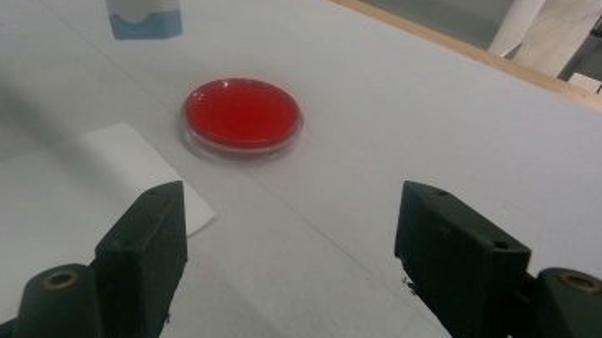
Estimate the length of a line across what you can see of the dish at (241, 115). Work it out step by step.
Real span ≈ 7.3 cm
Opposite edges: (186, 116), (301, 116)
Span in pixels = 301 - 186 = 115 px
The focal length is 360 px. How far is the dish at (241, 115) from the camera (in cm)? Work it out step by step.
Distance from the camera = focal length * real span / span in pixels = 360 * 7.3 / 115 = 22.9 cm
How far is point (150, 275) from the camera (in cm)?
7.1
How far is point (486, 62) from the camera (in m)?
0.412
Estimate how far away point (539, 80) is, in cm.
39.1
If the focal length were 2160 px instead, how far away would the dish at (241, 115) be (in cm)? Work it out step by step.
Distance from the camera = focal length * real span / span in pixels = 2160 * 7.3 / 115 = 137.1 cm
